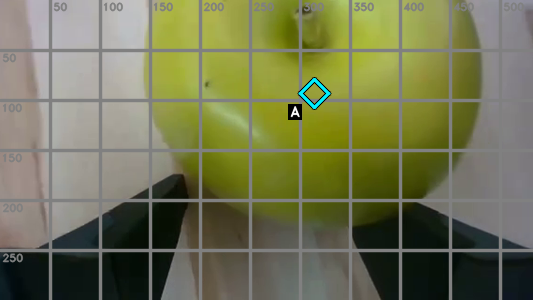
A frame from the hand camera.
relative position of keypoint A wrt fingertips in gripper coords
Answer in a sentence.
To bring the fingertips to keypoint A, the gripper must move 0.005 metres right, 0.042 metres up and 0.038 metres back.
